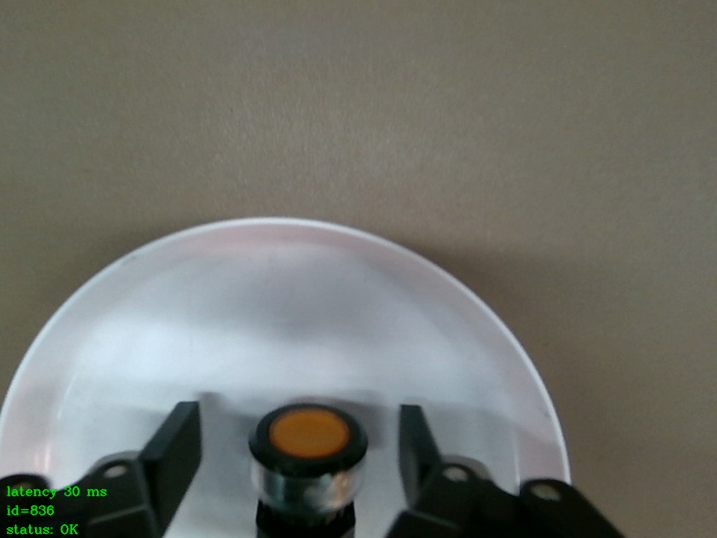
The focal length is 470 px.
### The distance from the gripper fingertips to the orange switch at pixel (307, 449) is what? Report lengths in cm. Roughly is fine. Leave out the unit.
2

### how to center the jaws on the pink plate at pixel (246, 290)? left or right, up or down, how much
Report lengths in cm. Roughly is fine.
left: 2, up: 5

